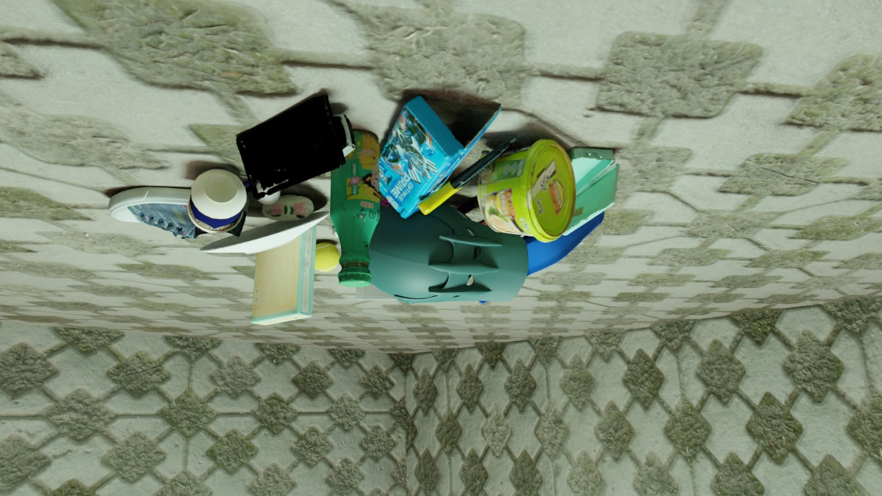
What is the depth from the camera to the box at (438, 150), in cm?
89.0
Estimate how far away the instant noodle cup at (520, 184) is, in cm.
92.3
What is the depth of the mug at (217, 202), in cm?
99.5
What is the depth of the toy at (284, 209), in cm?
109.5
